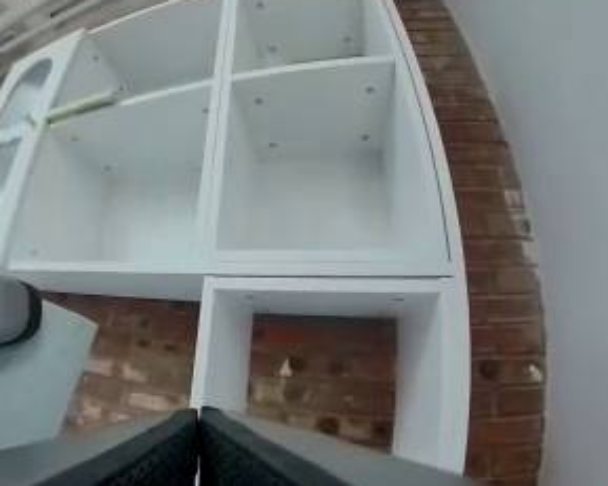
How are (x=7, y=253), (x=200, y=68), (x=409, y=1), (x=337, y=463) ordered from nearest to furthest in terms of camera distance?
1. (x=337, y=463)
2. (x=7, y=253)
3. (x=200, y=68)
4. (x=409, y=1)

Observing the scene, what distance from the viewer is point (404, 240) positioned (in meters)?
0.496

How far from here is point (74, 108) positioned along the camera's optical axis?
1.586 feet

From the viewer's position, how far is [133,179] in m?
0.707

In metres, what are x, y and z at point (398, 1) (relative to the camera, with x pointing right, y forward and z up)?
(0.360, 0.947, 0.789)

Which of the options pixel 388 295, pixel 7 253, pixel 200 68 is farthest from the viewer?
pixel 200 68

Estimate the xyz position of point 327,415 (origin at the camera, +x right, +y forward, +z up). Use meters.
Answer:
(0.058, 0.591, -0.333)

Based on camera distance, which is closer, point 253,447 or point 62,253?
point 253,447

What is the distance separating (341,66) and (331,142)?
0.186 metres

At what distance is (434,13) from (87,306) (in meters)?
1.367

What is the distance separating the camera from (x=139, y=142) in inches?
23.16

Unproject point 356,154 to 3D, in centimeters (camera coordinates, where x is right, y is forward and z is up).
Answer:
(11.3, 67.1, 18.2)

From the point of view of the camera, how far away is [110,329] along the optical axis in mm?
670

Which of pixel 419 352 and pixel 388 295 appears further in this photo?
pixel 419 352

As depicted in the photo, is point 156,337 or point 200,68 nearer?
point 156,337

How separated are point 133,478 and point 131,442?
1.1 centimetres

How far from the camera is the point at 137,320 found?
2.212 ft

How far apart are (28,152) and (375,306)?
0.694 m

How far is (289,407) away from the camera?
59.8 centimetres

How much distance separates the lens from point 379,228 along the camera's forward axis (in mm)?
621

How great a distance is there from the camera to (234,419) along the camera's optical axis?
95 millimetres

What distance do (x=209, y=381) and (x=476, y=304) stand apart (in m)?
0.543

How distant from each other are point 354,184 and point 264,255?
0.352 metres
